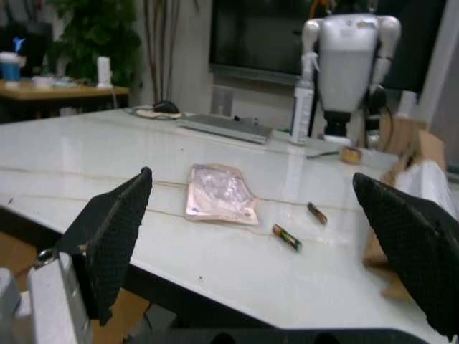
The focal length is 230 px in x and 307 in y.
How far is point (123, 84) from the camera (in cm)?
269.7
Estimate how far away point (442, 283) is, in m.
0.074
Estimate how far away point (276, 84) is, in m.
2.430
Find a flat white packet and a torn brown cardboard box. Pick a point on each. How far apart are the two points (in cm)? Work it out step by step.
Flat white packet: at (221, 193), depth ≈ 39.6 cm
Torn brown cardboard box: at (419, 154), depth ≈ 33.4 cm
Difference across the image ≈ 29.4 cm
Depth difference = 39.6 - 33.4 = 6.2 cm
Distance = sqrt(difference across the image^2 + depth difference^2) = sqrt(29.4^2 + 6.2^2) = 30.0 cm
